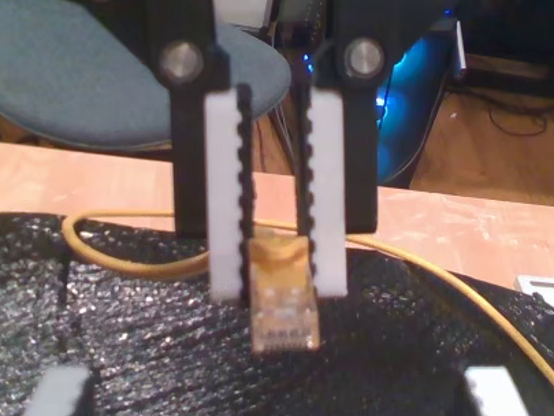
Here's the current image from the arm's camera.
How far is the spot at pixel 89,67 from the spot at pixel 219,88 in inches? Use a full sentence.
The actual distance between the spot at pixel 89,67 and the spot at pixel 219,88 is close to 46.4 inches.
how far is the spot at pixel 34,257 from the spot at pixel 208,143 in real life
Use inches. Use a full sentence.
As the crow flies, the spot at pixel 208,143 to the spot at pixel 34,257 is 13.8 inches.
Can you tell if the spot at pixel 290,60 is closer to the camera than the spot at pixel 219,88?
no
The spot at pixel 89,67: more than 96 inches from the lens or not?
no
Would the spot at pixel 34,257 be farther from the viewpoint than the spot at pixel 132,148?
no
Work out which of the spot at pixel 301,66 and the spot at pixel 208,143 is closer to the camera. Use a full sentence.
Comparing the spot at pixel 301,66 with the spot at pixel 208,143, the nearer to the camera is the spot at pixel 208,143.
